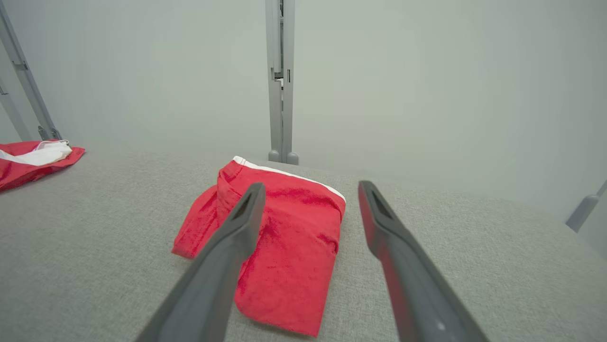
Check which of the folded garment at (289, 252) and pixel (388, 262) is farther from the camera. I think the folded garment at (289, 252).
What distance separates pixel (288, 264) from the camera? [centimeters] Depth: 21.2 centimeters.
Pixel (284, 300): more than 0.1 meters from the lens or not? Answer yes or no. yes
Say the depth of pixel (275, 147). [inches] Around 32.0 inches.
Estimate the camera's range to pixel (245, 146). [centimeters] 83.3 centimeters, roughly.
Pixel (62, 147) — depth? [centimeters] The camera is 46.3 centimeters from pixel (62, 147).
